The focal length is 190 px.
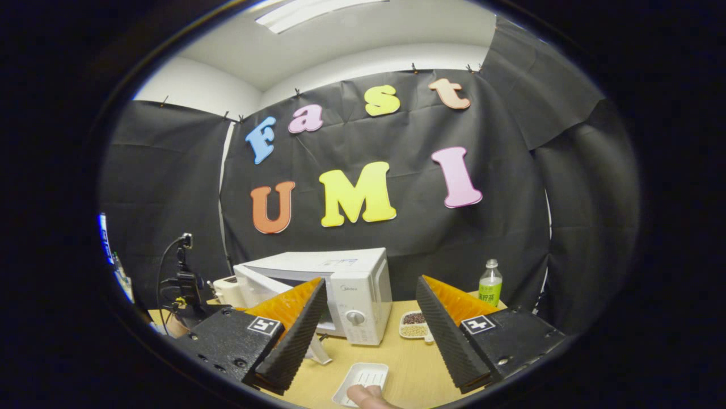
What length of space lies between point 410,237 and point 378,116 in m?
0.69

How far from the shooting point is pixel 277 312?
0.08 m

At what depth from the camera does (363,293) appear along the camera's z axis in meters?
0.33

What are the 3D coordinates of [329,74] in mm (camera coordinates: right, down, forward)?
(-346, -1466, 1265)

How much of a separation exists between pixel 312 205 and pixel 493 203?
2.735 ft

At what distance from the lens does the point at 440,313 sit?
0.274 ft

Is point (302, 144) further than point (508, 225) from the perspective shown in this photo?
Yes

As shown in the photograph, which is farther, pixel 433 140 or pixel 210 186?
pixel 210 186

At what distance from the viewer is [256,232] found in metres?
0.90

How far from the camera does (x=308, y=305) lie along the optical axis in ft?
0.33

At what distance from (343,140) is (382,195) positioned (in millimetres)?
388

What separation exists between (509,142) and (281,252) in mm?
1310

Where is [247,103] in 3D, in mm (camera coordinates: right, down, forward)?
(-1361, -1370, 1420)

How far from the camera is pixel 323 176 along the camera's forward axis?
880 millimetres

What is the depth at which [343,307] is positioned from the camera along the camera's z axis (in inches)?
13.35

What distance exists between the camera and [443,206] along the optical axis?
69.2 cm

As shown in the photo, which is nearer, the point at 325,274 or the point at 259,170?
the point at 325,274
